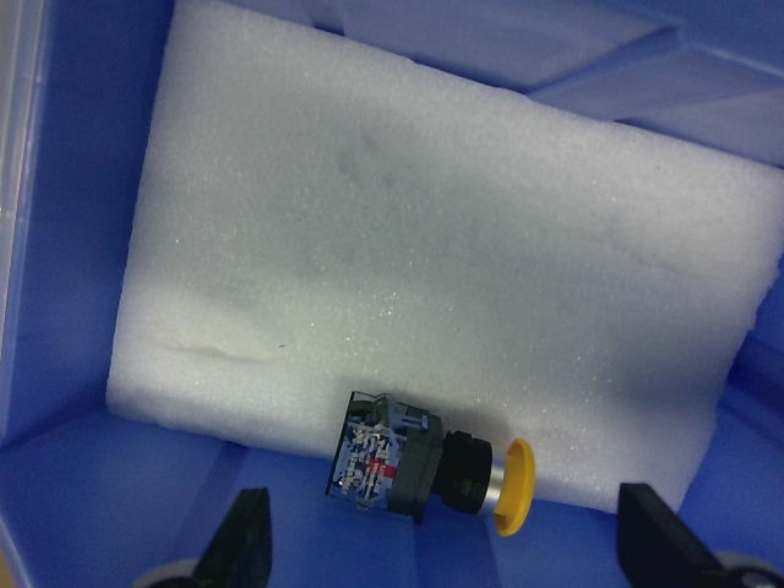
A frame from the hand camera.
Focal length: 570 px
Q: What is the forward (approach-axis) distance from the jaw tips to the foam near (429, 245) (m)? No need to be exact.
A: approx. 0.08 m
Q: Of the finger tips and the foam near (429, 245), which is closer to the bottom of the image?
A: the finger tips
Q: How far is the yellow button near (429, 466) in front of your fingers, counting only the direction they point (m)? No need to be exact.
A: approx. 0.05 m
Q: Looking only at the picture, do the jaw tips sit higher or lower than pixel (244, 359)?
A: lower
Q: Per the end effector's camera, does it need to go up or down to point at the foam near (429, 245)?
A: up
